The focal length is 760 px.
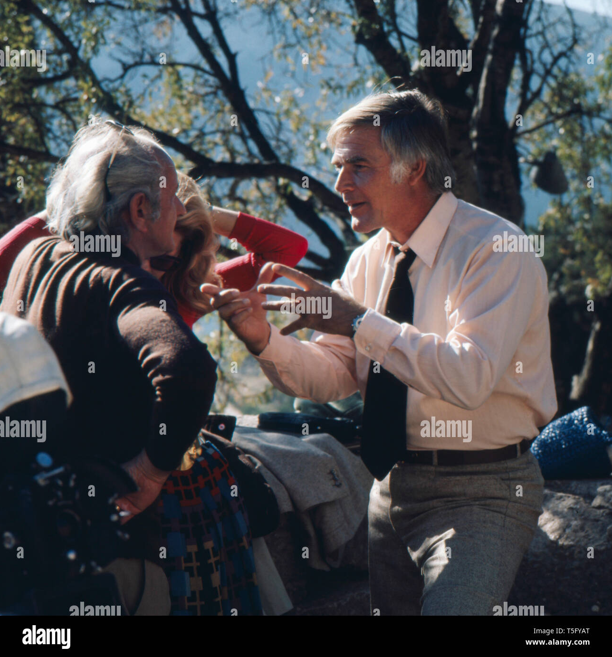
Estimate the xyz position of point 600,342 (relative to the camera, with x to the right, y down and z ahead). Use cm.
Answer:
(327, 15, 842)

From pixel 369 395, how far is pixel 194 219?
0.97 metres

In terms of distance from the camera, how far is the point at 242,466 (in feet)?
9.03

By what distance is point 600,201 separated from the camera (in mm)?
10843

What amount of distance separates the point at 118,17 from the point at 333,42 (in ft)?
8.19

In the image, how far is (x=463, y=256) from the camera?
2443 mm

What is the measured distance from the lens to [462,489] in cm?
240

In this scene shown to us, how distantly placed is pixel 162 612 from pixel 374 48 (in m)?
5.96

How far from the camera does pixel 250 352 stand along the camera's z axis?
2648mm

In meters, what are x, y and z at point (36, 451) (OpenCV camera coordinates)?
(-0.58, 0.26, 1.63)

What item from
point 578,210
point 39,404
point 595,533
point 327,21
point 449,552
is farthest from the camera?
point 578,210

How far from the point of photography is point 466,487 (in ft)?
7.86

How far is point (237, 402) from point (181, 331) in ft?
28.5

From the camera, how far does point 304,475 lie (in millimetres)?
3410

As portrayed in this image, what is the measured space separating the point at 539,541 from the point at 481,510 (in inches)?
50.6

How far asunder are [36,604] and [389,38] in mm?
7715

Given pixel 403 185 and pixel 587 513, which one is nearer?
pixel 403 185

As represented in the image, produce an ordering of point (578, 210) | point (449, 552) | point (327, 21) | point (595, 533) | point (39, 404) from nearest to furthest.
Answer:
point (39, 404) → point (449, 552) → point (595, 533) → point (327, 21) → point (578, 210)

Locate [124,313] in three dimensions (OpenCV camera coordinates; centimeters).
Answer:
(-44, -4, 184)

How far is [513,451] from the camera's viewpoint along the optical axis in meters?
2.44

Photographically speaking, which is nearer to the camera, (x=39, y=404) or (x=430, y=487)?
(x=39, y=404)

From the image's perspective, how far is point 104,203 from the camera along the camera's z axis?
2.10m

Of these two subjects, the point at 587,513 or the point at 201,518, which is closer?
the point at 201,518
